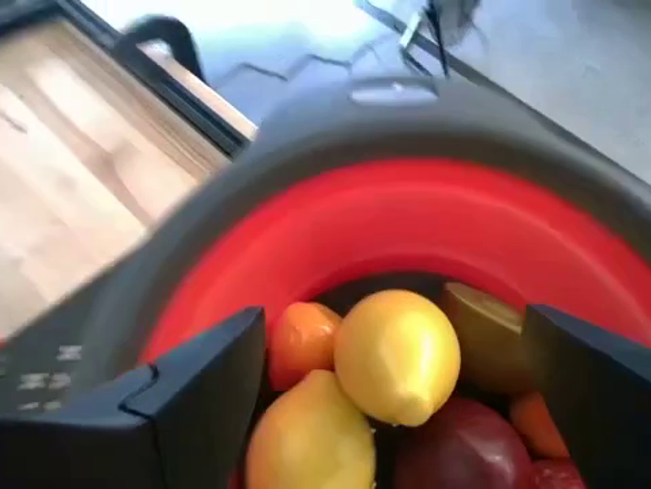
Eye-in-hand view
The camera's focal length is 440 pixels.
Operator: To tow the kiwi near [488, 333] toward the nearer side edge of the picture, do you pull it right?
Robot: Yes
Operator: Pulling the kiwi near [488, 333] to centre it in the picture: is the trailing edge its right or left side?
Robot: Right
